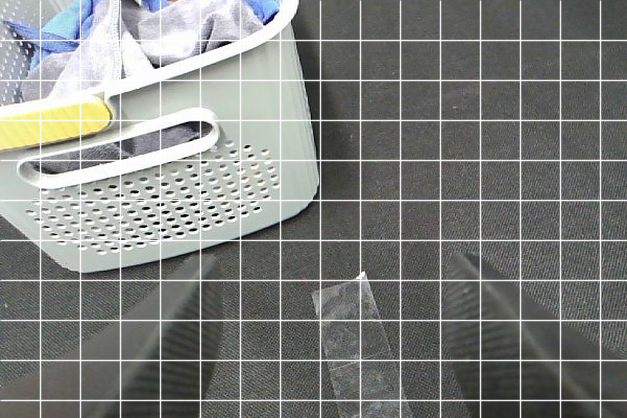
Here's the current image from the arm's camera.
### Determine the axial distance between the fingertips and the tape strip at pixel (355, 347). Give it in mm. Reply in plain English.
The along-axis distance from the fingertips to the tape strip at pixel (355, 347) works out to 192 mm.

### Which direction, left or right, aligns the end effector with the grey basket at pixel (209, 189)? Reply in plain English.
In this image, the grey basket at pixel (209, 189) sits on the gripper's left.

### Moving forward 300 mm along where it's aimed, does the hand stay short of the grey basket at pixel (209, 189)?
no

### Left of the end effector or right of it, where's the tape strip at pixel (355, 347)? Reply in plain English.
In the photo, the tape strip at pixel (355, 347) is found to the right of the gripper.

